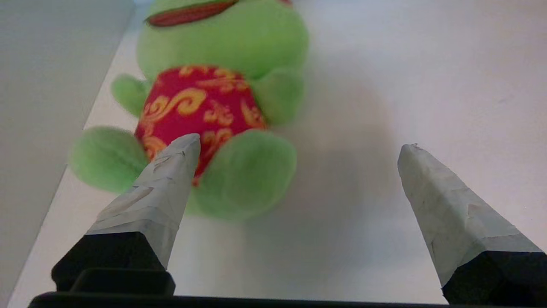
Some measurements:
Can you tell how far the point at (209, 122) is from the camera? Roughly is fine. Approximately 15 cm.
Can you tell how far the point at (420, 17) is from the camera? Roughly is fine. Approximately 22 cm.
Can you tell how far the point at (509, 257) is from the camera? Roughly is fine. Approximately 7 cm.
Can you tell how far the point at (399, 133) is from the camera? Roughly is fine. Approximately 18 cm.
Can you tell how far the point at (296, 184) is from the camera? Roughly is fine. Approximately 18 cm.
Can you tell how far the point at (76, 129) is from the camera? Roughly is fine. Approximately 23 cm.
